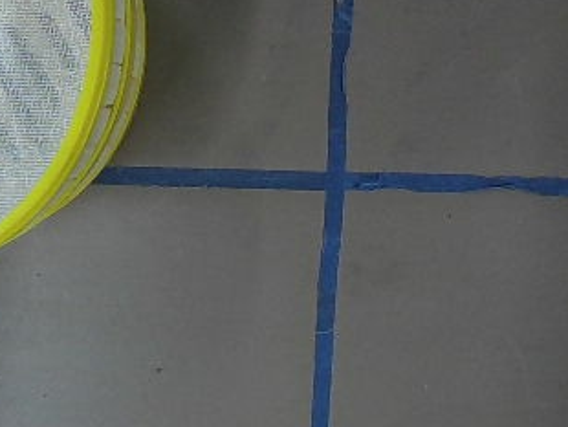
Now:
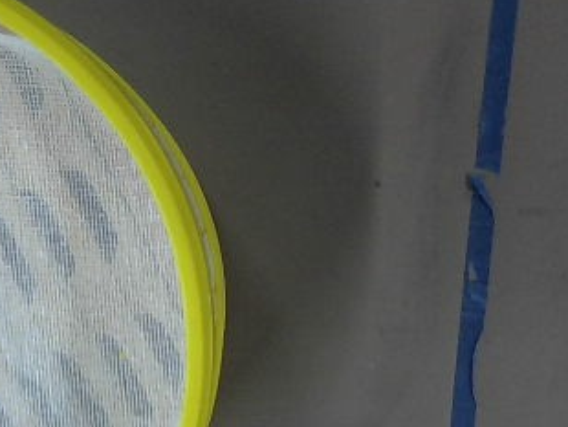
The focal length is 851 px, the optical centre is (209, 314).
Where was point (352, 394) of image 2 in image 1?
[250, 100]
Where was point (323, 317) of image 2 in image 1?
[225, 38]
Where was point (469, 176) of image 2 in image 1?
out of view
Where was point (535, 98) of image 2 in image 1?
out of view
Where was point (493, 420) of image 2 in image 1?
[361, 117]
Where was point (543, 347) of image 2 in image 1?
[397, 55]
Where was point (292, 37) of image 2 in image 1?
out of view
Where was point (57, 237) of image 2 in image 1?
out of view
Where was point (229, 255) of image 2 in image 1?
out of view
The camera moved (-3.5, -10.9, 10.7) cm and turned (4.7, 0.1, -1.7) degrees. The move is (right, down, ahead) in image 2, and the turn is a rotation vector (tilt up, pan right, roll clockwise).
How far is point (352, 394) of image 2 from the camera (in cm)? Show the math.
In image 1: (250, 100)
Lens distortion: small
Corrected for the turn = (250, 100) rotated by (-4.7, -0.1, 1.7) degrees = (253, 174)
Disparity in y = 174 - 394 = -220 px
Pixels from centre = 174 - 314 = -140 px
Depth = (focal length * move down - pixels from centre * move ahead) / disparity = (851 * (-10.9) - (-140) * 10.7) / (-220) = (-9275.9 - (-1498)) / (-220) = -7777.9 / (-220) = 35.4 cm
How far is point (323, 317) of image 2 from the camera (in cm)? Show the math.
In image 1: (225, 38)
Lens distortion: small
Corrected for the turn = (225, 38) rotated by (-4.7, -0.1, 1.7) degrees = (230, 114)
Disparity in y = 114 - 317 = -203 px
Pixels from centre = 114 - 314 = -200 px
Depth = (focal length * move down - pixels from centre * move ahead) / disparity = (851 * (-10.9) - (-200) * 10.7) / (-203) = (-9275.9 - (-2140)) / (-203) = -7135.9 / (-203) = 35.2 cm
